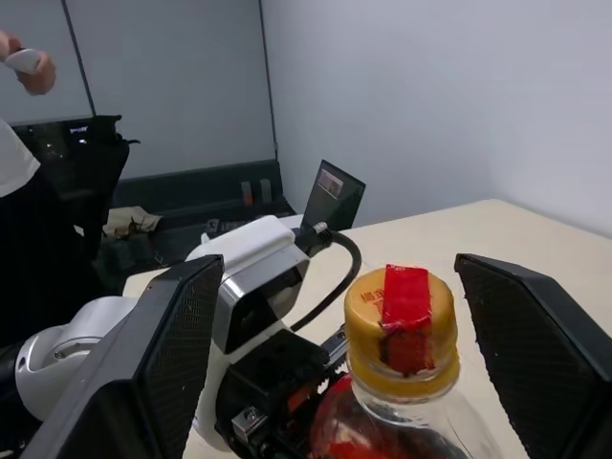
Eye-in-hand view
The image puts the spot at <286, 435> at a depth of 15.8 centimeters.
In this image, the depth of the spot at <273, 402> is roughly 15.5 centimeters.
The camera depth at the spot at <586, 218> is 66.5 centimeters.
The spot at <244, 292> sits 14.0 centimeters from the camera.
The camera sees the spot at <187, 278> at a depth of 8.0 centimeters.
